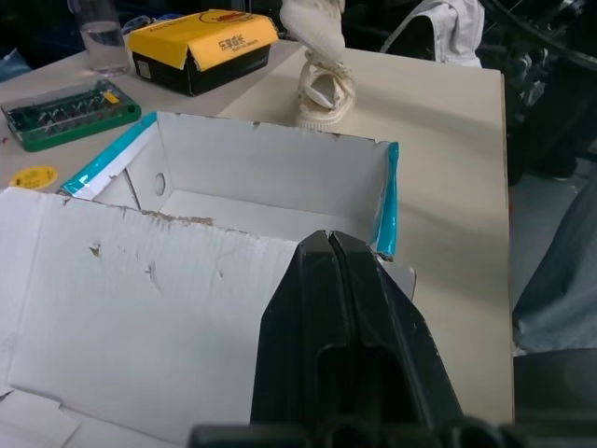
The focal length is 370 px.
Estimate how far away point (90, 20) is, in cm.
55.1
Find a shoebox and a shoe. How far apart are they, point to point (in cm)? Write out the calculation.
Shoebox: at (193, 53), depth ≈ 50.3 cm
Shoe: at (326, 88), depth ≈ 46.2 cm
Offset in the image plane ≈ 19.3 cm
Depth offset = 50.3 - 46.2 = 4.1 cm
Straight-line distance = sqrt(offset in the image plane^2 + depth offset^2) = sqrt(19.3^2 + 4.1^2) = 19.7 cm
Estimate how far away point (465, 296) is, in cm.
28.9
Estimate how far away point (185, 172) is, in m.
0.35
